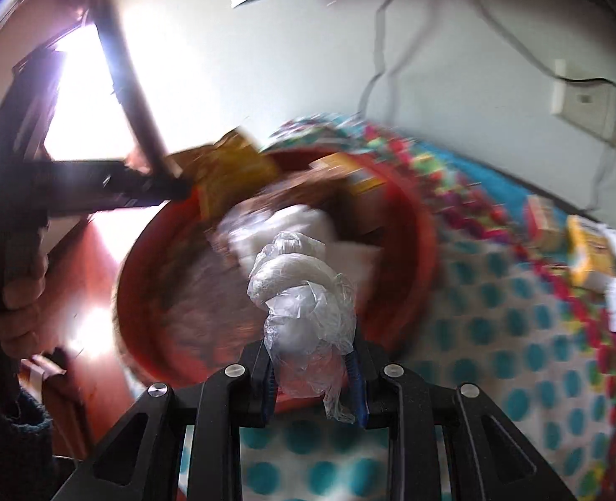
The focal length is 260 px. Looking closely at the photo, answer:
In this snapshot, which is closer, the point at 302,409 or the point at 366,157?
the point at 302,409

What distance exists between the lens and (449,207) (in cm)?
24.8

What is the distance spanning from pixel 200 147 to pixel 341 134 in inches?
8.57

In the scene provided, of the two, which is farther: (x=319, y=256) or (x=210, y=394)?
(x=319, y=256)

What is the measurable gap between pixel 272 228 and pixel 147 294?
0.170 m

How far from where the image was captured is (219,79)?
64.6 centimetres

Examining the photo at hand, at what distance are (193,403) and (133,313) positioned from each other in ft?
0.681

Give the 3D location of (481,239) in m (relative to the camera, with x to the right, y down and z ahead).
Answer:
(0.168, -0.012, 0.210)

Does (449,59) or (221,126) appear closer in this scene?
(449,59)

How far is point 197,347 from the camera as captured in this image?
0.185 meters

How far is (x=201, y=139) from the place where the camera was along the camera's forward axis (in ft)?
3.293

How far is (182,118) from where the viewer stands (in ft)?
3.342

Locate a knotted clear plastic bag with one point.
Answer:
[301, 299]

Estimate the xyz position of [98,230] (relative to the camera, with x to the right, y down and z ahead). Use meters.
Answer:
(-2.075, -0.209, 1.929)

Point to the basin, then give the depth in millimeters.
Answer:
(419, 240), 185 millimeters

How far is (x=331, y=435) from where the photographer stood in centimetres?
12.5

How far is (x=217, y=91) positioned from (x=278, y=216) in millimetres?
770

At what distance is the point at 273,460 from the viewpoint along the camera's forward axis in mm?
119

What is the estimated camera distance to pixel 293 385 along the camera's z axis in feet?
0.301
